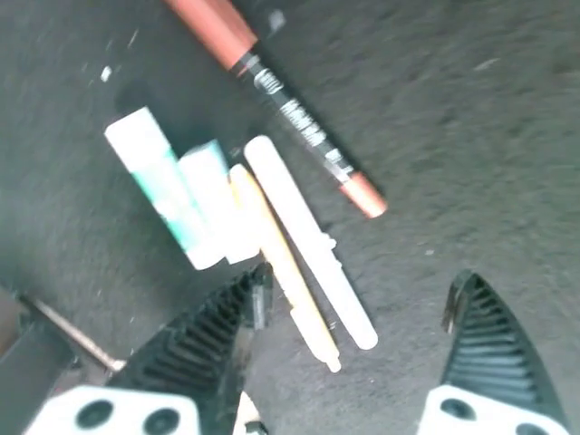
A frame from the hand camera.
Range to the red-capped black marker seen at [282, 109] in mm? Around 190 mm.
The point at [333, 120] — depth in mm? Around 201 mm.
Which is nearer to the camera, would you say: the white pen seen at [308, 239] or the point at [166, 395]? The point at [166, 395].
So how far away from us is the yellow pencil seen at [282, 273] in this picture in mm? Around 231 mm.
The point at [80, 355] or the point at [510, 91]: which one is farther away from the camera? The point at [80, 355].
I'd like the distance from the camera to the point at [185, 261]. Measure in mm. Around 236 mm.
